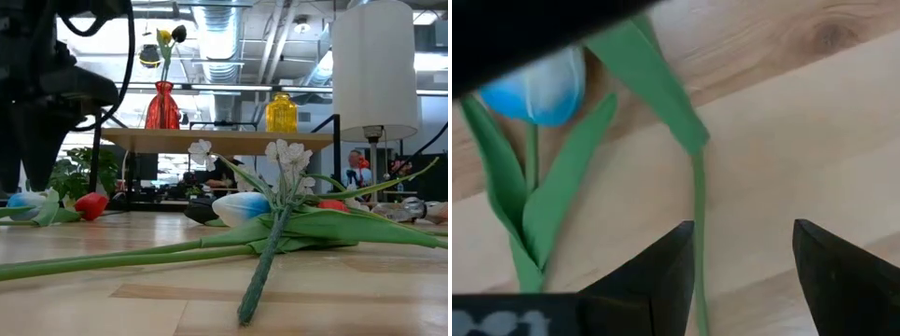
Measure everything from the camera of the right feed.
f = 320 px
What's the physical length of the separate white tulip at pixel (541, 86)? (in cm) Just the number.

3.0

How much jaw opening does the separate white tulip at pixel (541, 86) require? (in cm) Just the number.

2.1

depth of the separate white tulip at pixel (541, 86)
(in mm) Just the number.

104

